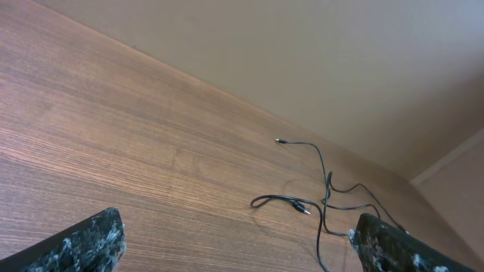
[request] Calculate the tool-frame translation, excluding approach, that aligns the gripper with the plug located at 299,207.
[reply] 9.9 centimetres to the right; 22.1 centimetres down
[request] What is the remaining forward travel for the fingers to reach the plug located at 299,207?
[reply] about 25.2 centimetres
